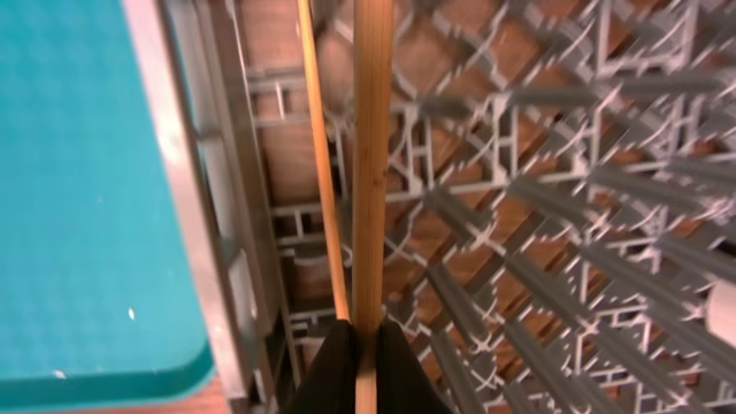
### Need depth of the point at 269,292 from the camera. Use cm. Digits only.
20.3

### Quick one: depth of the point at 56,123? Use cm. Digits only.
20.9

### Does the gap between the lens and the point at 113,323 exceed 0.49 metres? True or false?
False.

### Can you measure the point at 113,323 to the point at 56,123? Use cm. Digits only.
13.0

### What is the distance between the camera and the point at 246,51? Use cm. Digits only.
20.5

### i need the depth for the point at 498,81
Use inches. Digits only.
8.4

